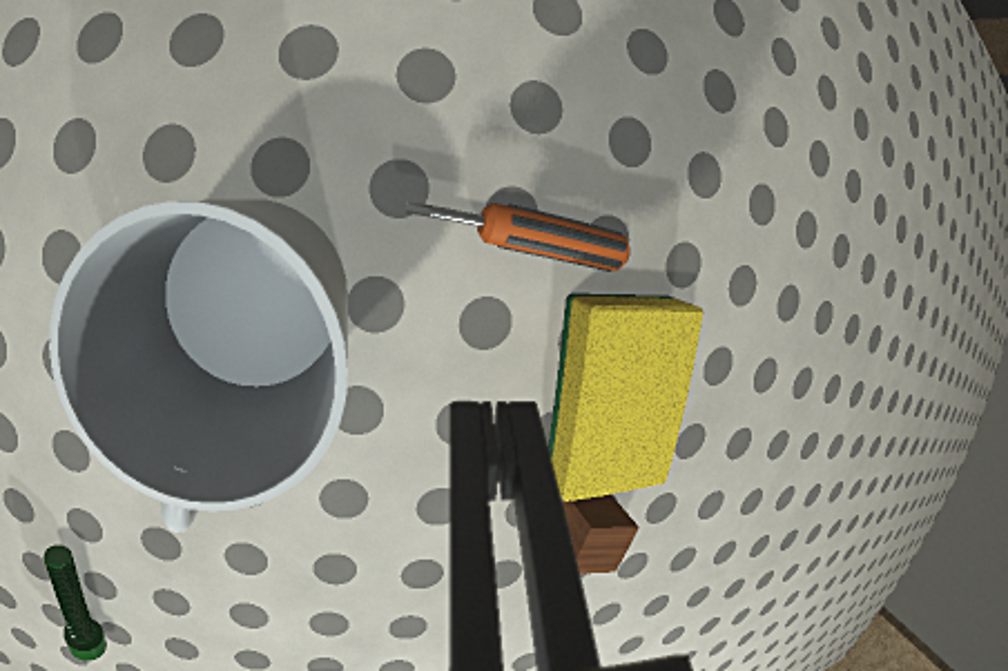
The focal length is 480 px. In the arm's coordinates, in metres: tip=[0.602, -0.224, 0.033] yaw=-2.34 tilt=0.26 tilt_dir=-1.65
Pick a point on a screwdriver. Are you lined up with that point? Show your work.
Screwdriver: pixel (540, 235)
Going straight down, the gripper lands at: (421, 310)
Error right in the picture: about 0.048 m
Error up in the picture: about 0.035 m
Picture right, in the arm's axes = (cos(yaw), sin(yaw)) = (cos(-2.34), sin(-2.34)) = (-0.696, -0.718)
Picture up, in the arm's axes = (-sin(yaw), cos(yaw)) = (0.718, -0.696)
Move = error right * picture right + error up * picture up = 0.048 * (-0.696, -0.718) + 0.035 * (0.718, -0.696) = (-0.008, -0.059) m
New position = tip + move = (0.602, -0.224) + (-0.008, -0.059) = (0.594, -0.283) m
Distance to move = sqrt((-0.008)^2 + (-0.059)^2) = 0.060 m
Lined up (within 0.02 m)? 0.060 >= 0.02, so no
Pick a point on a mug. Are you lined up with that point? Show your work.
Mug: pixel (204, 351)
Going straight down, the gripper lands at: (421, 310)
Error right in the picture: about -0.100 m
Error up in the picture: about -0.012 m
Picture right, in the arm's axes = (cos(yaw), sin(yaw)) = (cos(-2.34), sin(-2.34)) = (-0.696, -0.718)
Picture up, in the arm's axes = (-sin(yaw), cos(yaw)) = (0.718, -0.696)
Move = error right * picture right + error up * picture up = -0.100 * (-0.696, -0.718) + (-0.012) * (0.718, -0.696) = (0.061, 0.080) m
New position = tip + move = (0.602, -0.224) + (0.061, 0.080) = (0.663, -0.144) m
Distance to move = sqrt(0.061^2 + 0.080^2) = 0.101 m
Lined up (within 0.02 m)? 0.101 >= 0.02, so no
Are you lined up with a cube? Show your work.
Cube: pixel (598, 533)
Going straight down, the gripper lands at: (421, 310)
Error right in the picture: about 0.089 m
Error up in the picture: about -0.117 m
Picture right, in the arm's axes = (cos(yaw), sin(yaw)) = (cos(-2.34), sin(-2.34)) = (-0.696, -0.718)
Picture up, in the arm's axes = (-sin(yaw), cos(yaw)) = (0.718, -0.696)
Move = error right * picture right + error up * picture up = 0.089 * (-0.696, -0.718) + (-0.117) * (0.718, -0.696) = (-0.146, 0.018) m
New position = tip + move = (0.602, -0.224) + (-0.146, 0.018) = (0.456, -0.206) m
Distance to move = sqrt((-0.146)^2 + 0.018^2) = 0.147 m
Lined up (within 0.02 m)? 0.147 >= 0.02, so no
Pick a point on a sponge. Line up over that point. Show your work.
Sponge: pixel (621, 391)
Going straight down, the gripper lands at: (421, 310)
Error right in the picture: about 0.090 m
Error up in the picture: about -0.035 m
Picture right, in the arm's axes = (cos(yaw), sin(yaw)) = (cos(-2.34), sin(-2.34)) = (-0.696, -0.718)
Picture up, in the arm's axes = (-sin(yaw), cos(yaw)) = (0.718, -0.696)
Move = error right * picture right + error up * picture up = 0.090 * (-0.696, -0.718) + (-0.035) * (0.718, -0.696) = (-0.088, -0.040) m
New position = tip + move = (0.602, -0.224) + (-0.088, -0.040) = (0.514, -0.264) m
Distance to move = sqrt((-0.088)^2 + (-0.040)^2) = 0.097 m
Lined up before moving (within 0.02 m)? 0.097 >= 0.02, so no
